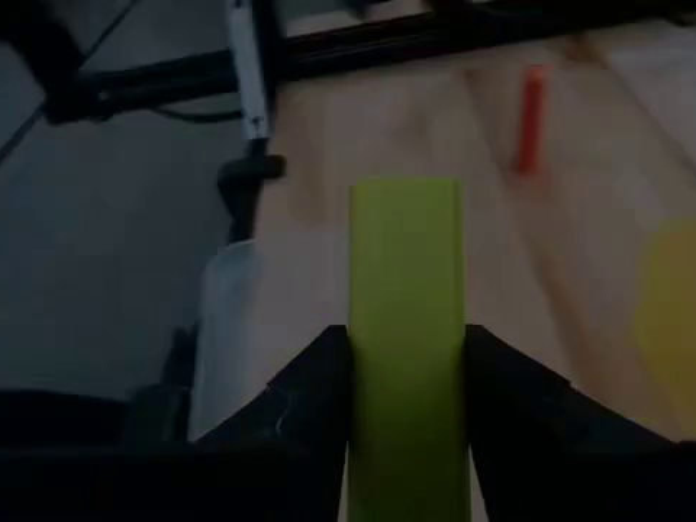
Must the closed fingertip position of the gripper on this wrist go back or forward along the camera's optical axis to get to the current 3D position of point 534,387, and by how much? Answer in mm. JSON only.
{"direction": "back", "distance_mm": 36}

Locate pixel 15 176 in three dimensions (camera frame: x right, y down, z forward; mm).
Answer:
(-1460, -372, 2085)

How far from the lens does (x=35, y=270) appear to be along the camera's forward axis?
5.321 feet

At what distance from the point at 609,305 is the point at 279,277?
21.0 cm

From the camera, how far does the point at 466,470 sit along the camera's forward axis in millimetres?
91

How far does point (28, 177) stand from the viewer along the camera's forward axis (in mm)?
2055

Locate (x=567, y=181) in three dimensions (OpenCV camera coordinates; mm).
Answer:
(162, -58, 341)

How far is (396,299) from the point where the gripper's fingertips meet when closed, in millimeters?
17

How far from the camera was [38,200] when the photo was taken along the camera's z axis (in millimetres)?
1912

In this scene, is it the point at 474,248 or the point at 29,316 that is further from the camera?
the point at 29,316

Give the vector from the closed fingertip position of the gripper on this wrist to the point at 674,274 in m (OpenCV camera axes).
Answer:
(0.143, -0.012, 0.110)

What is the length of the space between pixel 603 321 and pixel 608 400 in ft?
0.160

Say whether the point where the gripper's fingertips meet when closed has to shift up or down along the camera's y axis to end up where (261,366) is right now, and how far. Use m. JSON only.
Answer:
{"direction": "down", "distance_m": 0.044}

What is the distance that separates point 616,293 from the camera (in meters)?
0.272

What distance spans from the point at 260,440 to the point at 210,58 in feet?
1.855

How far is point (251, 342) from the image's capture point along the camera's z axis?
29.6 cm

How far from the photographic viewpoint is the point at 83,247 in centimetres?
165.5

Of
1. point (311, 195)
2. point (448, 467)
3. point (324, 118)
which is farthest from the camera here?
point (324, 118)

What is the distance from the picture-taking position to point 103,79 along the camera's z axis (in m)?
0.551

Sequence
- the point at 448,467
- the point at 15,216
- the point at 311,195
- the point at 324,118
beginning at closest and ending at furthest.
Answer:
the point at 448,467 → the point at 311,195 → the point at 324,118 → the point at 15,216

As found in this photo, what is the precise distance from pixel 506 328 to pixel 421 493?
19.8 cm

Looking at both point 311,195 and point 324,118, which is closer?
point 311,195

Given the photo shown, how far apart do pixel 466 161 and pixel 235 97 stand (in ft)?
0.887

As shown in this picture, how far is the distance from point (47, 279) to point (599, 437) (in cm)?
184.0

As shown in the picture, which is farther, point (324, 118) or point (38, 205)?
point (38, 205)

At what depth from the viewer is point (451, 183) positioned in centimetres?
10.2

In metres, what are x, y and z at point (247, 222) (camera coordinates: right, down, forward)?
(-0.080, -0.031, 0.377)
